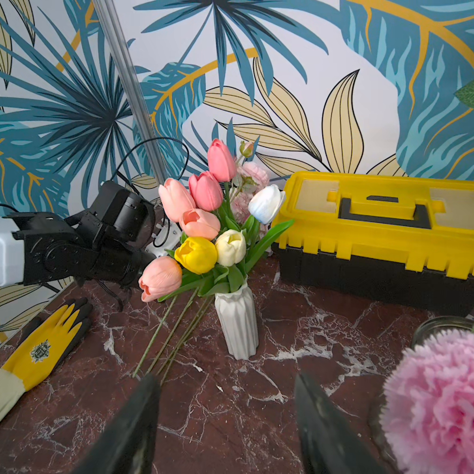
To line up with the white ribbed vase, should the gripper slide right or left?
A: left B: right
B
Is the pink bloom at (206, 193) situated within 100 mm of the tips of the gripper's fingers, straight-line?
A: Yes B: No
B
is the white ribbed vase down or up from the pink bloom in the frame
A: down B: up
A
